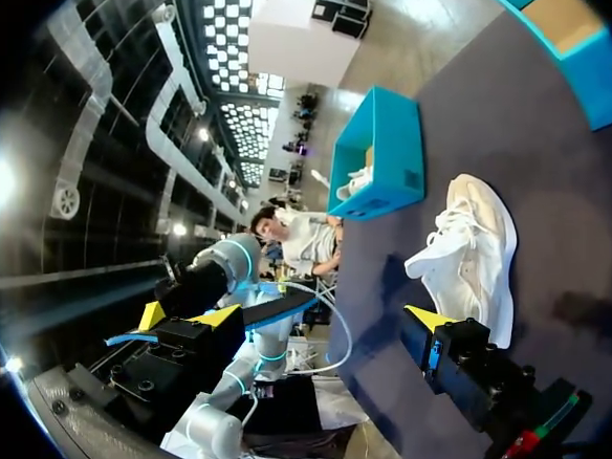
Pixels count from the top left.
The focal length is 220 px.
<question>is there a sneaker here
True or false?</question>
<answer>true</answer>
